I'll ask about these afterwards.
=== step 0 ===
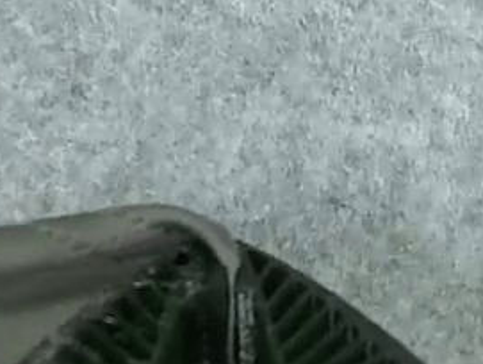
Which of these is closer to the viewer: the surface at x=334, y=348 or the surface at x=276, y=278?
surface at x=334, y=348
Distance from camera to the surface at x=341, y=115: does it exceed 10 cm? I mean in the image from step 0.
Yes
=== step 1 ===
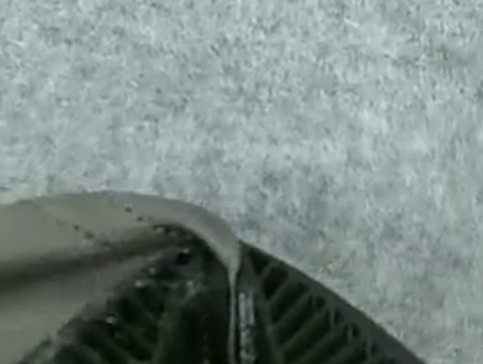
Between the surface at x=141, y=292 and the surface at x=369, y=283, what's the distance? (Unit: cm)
8.6
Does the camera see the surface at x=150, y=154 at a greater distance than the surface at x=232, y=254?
Yes
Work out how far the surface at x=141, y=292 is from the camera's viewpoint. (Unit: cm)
12.4
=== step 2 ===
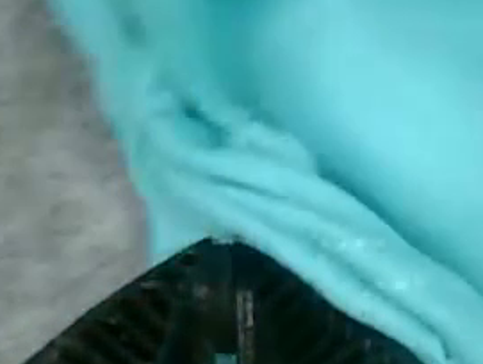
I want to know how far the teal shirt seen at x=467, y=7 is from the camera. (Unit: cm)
10.3
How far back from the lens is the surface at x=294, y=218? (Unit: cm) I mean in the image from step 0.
19.2
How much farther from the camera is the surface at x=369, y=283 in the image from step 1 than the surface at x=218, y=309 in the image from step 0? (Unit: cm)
6.2
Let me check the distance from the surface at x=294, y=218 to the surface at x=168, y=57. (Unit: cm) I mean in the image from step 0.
4.9
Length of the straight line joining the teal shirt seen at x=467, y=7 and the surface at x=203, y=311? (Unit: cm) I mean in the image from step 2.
5.6
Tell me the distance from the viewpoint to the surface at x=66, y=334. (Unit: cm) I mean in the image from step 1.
11.1
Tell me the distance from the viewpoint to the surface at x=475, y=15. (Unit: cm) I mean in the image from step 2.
10.3
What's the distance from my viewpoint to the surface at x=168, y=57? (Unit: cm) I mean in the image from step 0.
19.6
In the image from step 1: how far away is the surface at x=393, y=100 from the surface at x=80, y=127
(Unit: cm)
7.9
